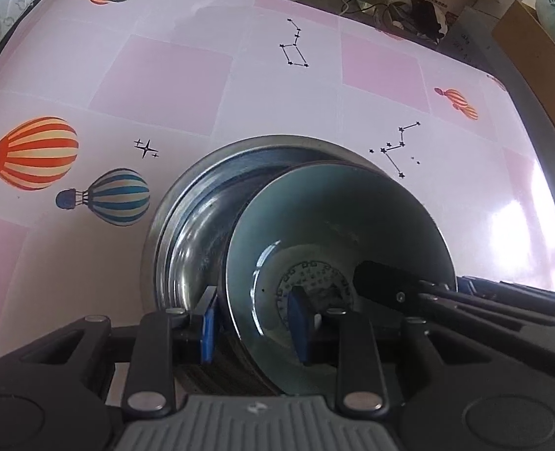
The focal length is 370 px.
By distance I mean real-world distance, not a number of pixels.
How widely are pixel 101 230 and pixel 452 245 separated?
26.5 cm

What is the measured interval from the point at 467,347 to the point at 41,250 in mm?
224

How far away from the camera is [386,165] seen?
0.968 ft

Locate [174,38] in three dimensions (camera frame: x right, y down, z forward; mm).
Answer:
(-92, -170, 294)

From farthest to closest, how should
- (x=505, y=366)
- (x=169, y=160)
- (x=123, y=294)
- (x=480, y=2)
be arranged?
1. (x=480, y=2)
2. (x=169, y=160)
3. (x=123, y=294)
4. (x=505, y=366)

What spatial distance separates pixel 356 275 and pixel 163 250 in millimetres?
95

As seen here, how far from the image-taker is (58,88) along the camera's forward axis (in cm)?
23.8

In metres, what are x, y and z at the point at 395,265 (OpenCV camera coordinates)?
(0.060, 0.021, 0.178)

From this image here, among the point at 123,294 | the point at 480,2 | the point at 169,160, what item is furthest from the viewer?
the point at 480,2

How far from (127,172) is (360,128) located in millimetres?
195

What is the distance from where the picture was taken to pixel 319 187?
0.168m

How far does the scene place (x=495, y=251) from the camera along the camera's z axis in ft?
0.957

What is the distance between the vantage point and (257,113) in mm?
281

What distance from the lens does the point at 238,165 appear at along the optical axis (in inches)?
7.53

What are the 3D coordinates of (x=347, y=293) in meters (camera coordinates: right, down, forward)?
(0.036, 0.035, 0.183)

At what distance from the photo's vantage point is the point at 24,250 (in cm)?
18.9

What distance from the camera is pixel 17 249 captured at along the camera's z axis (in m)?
0.187

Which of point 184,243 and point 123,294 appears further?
point 123,294

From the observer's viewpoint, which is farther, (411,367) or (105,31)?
(105,31)

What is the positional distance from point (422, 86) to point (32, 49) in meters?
0.398

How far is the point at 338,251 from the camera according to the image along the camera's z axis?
18.4 centimetres

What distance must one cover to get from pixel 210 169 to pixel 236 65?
0.516ft

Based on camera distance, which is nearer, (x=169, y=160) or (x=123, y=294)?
(x=123, y=294)
